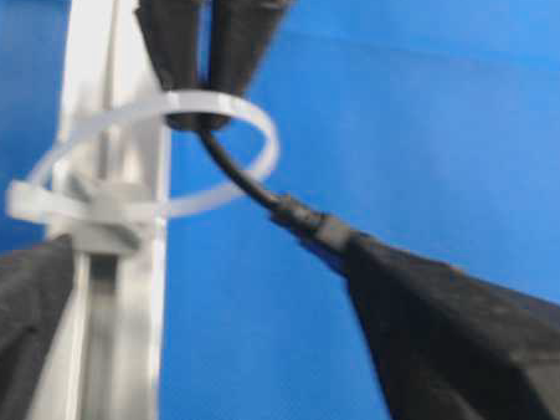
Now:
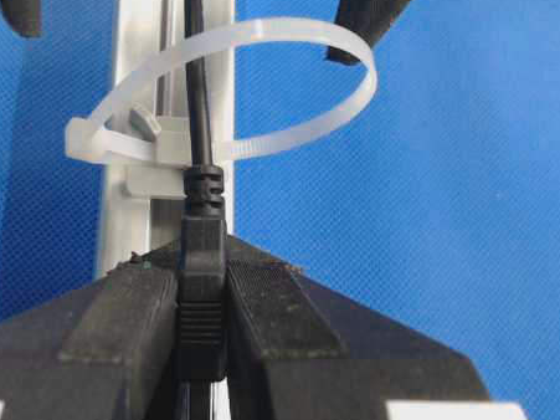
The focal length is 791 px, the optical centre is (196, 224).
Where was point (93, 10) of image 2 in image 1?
[52, 85]
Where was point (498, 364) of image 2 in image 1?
hidden
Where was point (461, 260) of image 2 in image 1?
hidden
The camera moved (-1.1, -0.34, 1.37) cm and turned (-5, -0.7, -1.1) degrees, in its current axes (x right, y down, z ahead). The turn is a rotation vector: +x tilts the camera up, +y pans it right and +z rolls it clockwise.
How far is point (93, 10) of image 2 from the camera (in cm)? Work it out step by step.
Match in image 1: (52, 85)
Lens distortion: small
With the camera's turn undone = (52, 85) rotated by (5, 0.7, 1.1) degrees = (63, 10)
Shift in x = 63 − 93 = -30 px
Pixels from centre = 63 − 196 = -133 px
Depth = (focal length × move right − pixels from centre × move ahead) / shift = (791 × (-1.1) − (-133) × 1.37) / (-30) = (-870.1 − (-182.21)) / (-30) = -687.89 / (-30) = 22.9 cm
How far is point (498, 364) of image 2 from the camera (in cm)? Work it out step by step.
Match in image 1: hidden, so can't triangulate
Depth ≈ 20.3 cm
